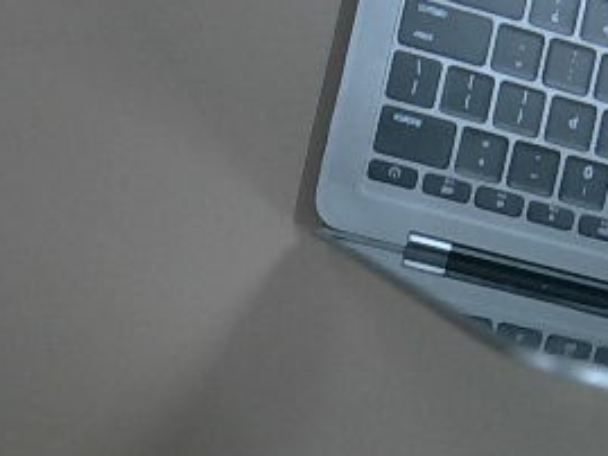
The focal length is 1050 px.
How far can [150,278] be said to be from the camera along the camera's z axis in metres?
0.344

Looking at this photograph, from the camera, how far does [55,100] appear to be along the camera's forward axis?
1.129 ft

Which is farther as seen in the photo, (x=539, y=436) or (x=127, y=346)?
(x=539, y=436)

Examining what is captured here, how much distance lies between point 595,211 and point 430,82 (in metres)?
0.073

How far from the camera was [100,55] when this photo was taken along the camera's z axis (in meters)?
0.348

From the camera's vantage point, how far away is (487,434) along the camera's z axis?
1.178 ft

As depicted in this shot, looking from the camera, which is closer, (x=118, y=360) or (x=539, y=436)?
(x=118, y=360)

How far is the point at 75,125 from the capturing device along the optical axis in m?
0.344

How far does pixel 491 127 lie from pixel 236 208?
92mm

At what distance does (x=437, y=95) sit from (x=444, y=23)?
2.4cm

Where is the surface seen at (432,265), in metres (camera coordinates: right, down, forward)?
(0.043, 0.013, 0.353)

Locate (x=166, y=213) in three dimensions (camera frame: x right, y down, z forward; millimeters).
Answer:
(-45, -5, 347)

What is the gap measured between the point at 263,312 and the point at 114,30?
0.104m

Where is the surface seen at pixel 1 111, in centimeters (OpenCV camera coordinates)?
(-9.7, -3.7, 34.1)

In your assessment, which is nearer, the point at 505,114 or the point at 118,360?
the point at 118,360

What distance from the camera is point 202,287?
1.137 ft

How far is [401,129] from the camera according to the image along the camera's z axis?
1.164 feet

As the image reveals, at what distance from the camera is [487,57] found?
0.363 meters

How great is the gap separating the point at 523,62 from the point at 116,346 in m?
0.168

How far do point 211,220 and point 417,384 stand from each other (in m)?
0.090

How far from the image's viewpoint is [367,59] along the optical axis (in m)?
0.355
